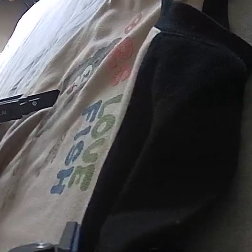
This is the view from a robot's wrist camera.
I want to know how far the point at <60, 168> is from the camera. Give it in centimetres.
about 26.5 centimetres
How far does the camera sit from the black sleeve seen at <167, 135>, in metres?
about 0.121 metres
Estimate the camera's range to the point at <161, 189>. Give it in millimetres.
about 117 millimetres
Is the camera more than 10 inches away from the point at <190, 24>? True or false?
false
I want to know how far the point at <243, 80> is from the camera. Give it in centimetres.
about 14.0 centimetres
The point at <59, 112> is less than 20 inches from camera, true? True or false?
true
